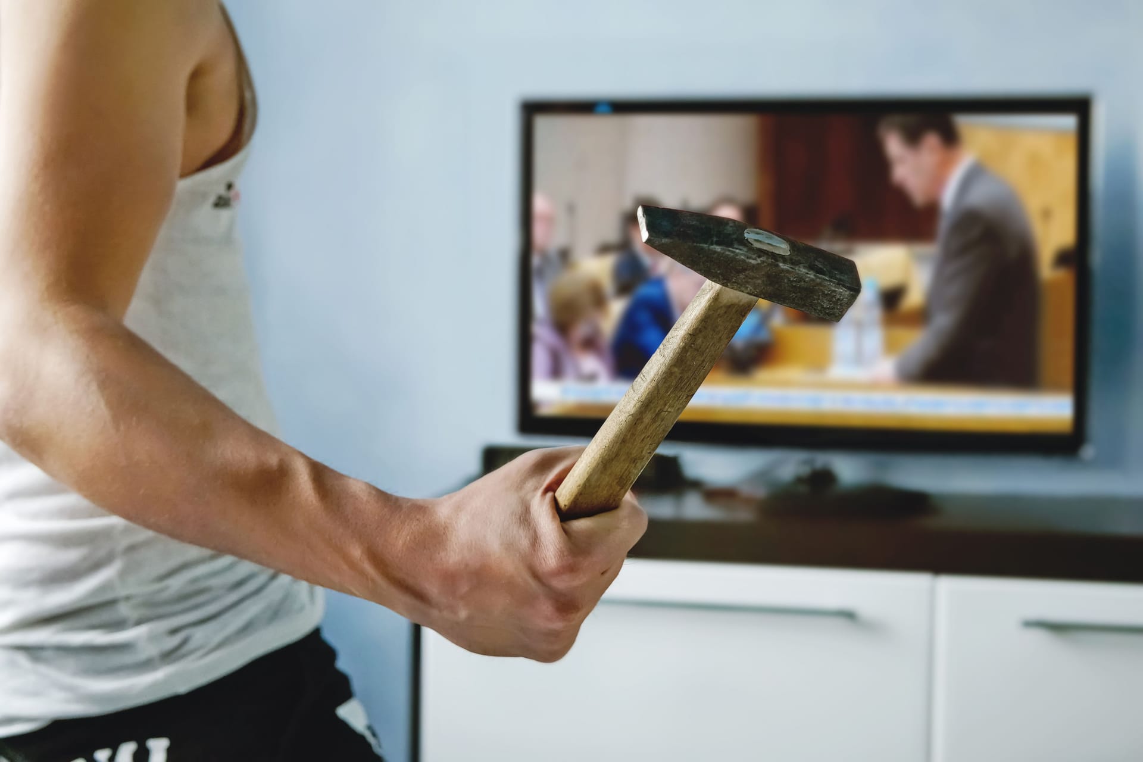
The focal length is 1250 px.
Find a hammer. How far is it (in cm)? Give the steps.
Location: (700, 336)
Edge pixels: (562, 517), (780, 236)
Span in the image = √((780 - 562)² + (517 - 236)²) = 356 px
Physical span ≈ 23.7 cm
Depth = focal length · physical span / span in the image = 1250 · 23.7 / 356 = 83.2 cm
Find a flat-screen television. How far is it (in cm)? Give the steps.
Location: (843, 193)
Edge pixels: (524, 248), (1086, 284)
Span in the image = √((1086 - 524)² + (284 - 248)²) = 563 px
Physical span ≈ 77.6 cm
Depth = focal length · physical span / span in the image = 1250 · 77.6 / 563 = 172.3 cm
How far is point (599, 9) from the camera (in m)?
1.817
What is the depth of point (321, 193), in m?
1.889
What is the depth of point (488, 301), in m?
1.859
